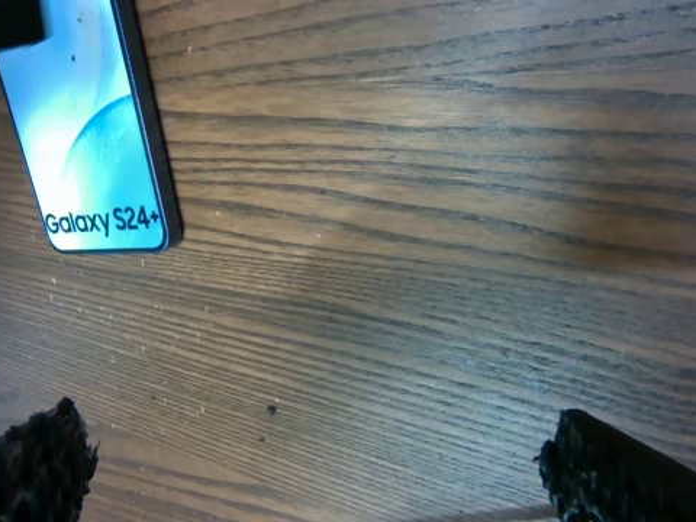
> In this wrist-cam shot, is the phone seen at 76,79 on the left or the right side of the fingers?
Confirmed: left.
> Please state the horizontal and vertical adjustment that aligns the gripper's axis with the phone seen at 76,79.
Shift 9.4 centimeters left and 6.0 centimeters up.
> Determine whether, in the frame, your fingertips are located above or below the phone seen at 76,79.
In the frame, the fingertips are below the phone seen at 76,79.
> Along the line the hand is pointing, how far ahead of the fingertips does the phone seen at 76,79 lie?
About 11.2 centimeters along the axis.
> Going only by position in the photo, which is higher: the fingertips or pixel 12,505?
The fingertips are higher in the photo.
